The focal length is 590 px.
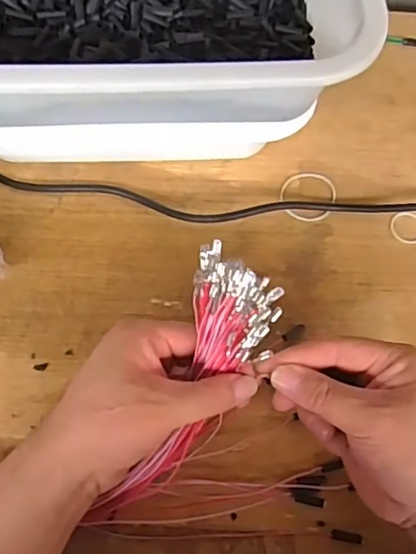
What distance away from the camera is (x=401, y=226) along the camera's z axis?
0.485 metres

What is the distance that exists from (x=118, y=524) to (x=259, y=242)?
0.238 metres

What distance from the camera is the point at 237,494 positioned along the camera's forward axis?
1.294ft

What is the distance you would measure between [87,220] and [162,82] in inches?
6.58

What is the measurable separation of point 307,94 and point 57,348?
0.255 meters

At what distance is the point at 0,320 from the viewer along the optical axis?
449mm

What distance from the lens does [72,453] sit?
0.332 meters

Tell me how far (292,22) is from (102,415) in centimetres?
30.9

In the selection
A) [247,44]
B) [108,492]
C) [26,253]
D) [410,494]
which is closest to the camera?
[410,494]

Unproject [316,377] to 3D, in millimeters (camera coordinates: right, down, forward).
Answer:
(64, 60, 343)

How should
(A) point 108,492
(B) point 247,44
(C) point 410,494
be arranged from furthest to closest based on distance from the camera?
(B) point 247,44 → (A) point 108,492 → (C) point 410,494

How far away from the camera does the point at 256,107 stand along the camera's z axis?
1.293ft

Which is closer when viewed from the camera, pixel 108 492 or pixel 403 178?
pixel 108 492

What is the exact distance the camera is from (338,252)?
0.476 m

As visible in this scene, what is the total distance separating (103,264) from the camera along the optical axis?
18.52 inches

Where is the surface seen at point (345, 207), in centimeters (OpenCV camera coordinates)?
(11.6, -5.8, 49.3)

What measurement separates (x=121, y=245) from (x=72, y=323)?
74mm

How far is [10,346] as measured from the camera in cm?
44.1

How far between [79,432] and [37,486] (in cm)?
3.8

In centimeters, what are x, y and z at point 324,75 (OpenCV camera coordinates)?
(6.7, -11.6, 34.5)

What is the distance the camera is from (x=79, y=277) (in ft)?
1.528

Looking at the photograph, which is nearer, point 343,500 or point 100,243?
point 343,500
